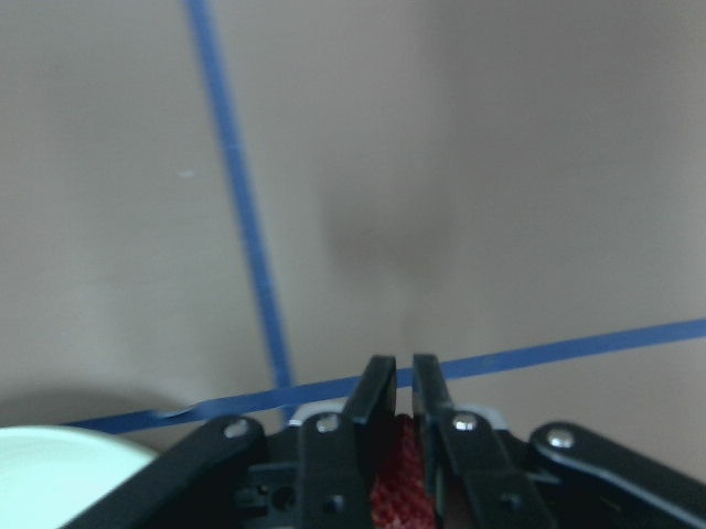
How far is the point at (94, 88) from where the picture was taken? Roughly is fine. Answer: 222 mm
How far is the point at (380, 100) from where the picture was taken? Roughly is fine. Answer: 229 mm
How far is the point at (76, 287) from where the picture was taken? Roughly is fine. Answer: 236 mm
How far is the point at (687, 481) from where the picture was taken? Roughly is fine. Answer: 93 mm
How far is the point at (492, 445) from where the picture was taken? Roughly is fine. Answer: 105 mm
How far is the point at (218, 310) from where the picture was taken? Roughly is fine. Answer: 241 mm
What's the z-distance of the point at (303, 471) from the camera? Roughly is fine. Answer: 92 mm
